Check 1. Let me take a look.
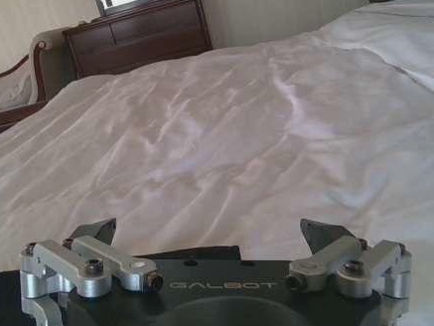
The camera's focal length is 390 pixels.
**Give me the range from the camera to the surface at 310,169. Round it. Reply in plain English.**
Maybe 54 cm.

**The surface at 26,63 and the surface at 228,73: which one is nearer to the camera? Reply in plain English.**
The surface at 228,73 is closest.

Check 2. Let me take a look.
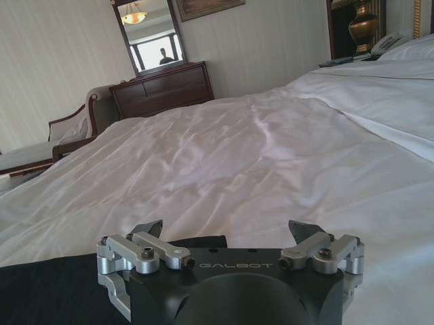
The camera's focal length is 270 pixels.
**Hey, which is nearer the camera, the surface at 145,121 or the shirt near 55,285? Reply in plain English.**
The shirt near 55,285 is the nearer one.

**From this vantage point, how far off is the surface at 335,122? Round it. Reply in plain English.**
Close to 70 cm.

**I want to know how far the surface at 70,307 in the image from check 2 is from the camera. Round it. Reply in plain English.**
Its depth is about 31 cm.

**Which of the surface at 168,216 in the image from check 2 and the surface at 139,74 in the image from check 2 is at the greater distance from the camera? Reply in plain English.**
The surface at 139,74 in the image from check 2 is more distant.

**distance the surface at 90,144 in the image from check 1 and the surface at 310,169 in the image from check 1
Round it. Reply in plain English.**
Estimated: 50 cm.

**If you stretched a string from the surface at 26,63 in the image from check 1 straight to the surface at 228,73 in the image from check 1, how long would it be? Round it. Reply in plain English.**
It comes to 298 cm.

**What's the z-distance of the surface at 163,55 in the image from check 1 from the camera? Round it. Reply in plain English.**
I'd estimate 311 cm.

